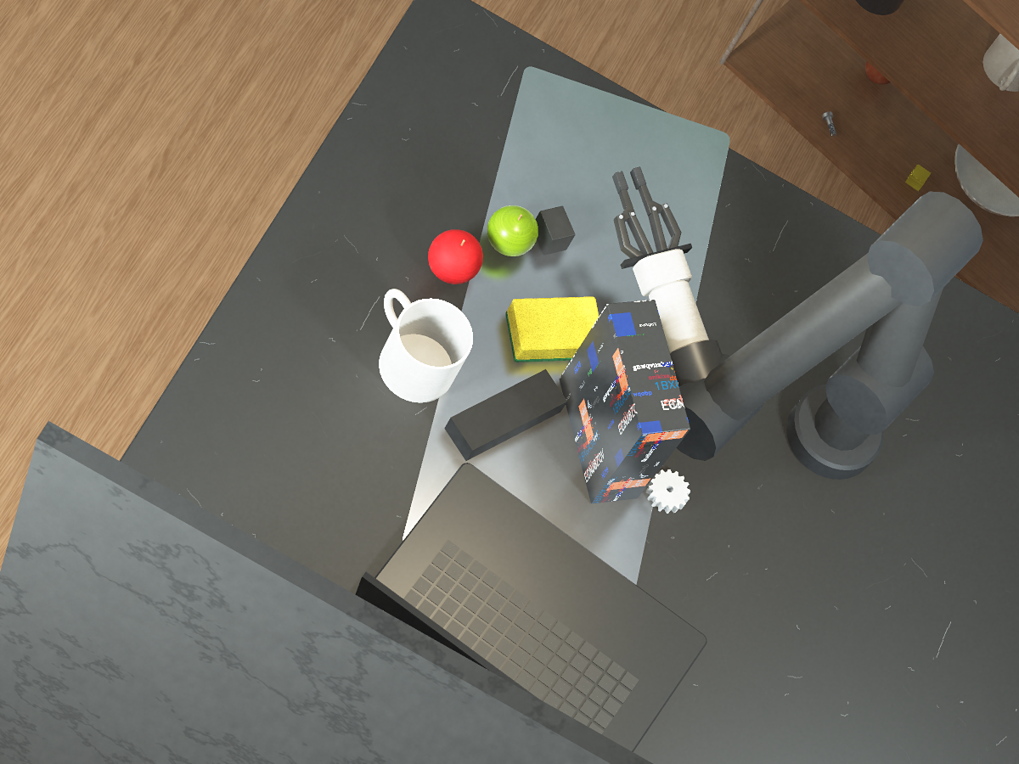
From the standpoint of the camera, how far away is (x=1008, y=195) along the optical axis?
4694mm

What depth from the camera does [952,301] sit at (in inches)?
135.54

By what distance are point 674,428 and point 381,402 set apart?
1.167 feet

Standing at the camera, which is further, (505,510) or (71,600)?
(505,510)

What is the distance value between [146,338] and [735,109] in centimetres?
110.5

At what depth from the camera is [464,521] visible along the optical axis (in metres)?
3.12

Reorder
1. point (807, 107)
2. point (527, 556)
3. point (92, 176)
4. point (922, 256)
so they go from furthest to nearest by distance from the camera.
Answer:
point (807, 107) > point (92, 176) > point (527, 556) > point (922, 256)

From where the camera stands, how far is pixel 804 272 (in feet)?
11.17

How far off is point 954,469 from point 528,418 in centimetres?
54.0

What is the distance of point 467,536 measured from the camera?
311.4cm

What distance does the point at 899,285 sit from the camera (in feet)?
9.73

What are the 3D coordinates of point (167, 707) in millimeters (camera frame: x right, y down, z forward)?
(-337, 321, 2745)

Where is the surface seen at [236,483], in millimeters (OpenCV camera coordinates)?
(-302, 112, 3082)

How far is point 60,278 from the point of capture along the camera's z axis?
4178 mm

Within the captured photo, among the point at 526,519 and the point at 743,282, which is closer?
the point at 526,519

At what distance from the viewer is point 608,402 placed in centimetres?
310.5

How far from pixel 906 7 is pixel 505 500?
65.26 inches
